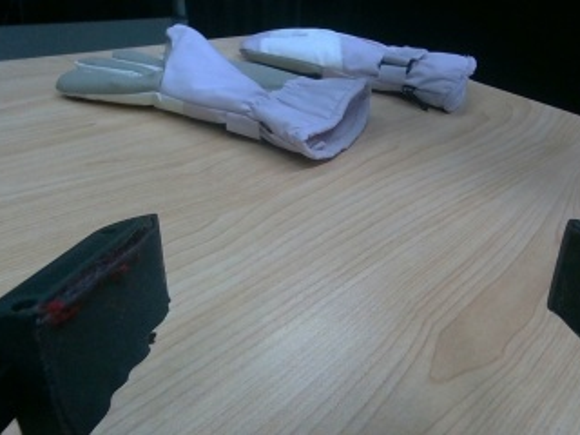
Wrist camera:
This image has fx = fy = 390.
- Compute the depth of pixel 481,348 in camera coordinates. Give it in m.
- The camera is 0.151m from pixel 481,348.
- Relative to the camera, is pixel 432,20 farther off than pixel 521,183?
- Yep
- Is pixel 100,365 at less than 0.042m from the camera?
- Nope
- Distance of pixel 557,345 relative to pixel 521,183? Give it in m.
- roughly 0.139m
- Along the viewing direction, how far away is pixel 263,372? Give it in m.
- I'd say 0.141m.
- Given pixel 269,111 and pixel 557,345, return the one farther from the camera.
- I think pixel 269,111.
